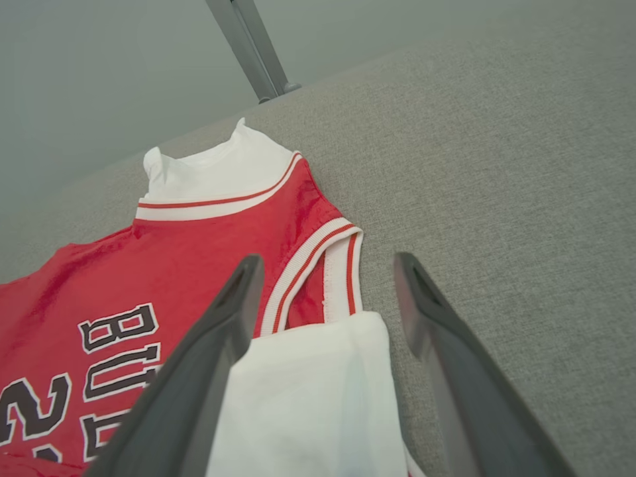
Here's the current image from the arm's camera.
Find the depth of the surface at (538, 342). In mm, please. A rough figure will do. Digits only.

149

Give me the range from the camera to the surface at (123, 131). In mm, please. A rough figure will do. Digits only.

715

How far into the scene is the surface at (242, 397), counting from the camera (mm)? A rough figure will do. Digits only.

161

how far apart the surface at (5, 128) and the surface at (242, 397)
In mm, please. A rough figure will do. Digits only.

882

I'm trying to tell which is farther from the camera, the surface at (5, 128) or the surface at (329, 156).

surface at (5, 128)

How far does the camera sit from the surface at (364, 241) (mm)? A rough figure will do. Digits only.

209

I need to know: is the surface at (509, 54) over 170 mm from the camera? Return a boolean.

True

In the actual world, the surface at (123, 131) is how far from the surface at (509, 54) (mm)? A rough figure will do. Digits only.

744

